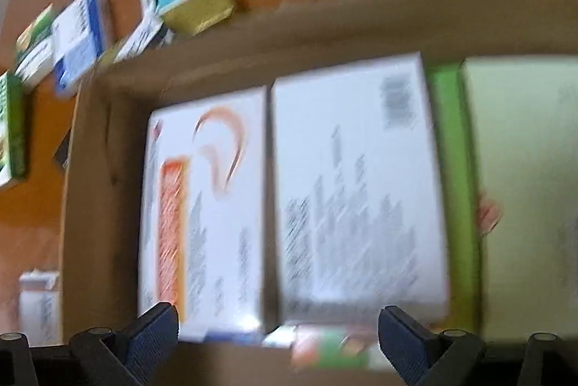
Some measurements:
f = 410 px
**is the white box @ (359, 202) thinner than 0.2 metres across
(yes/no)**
Yes

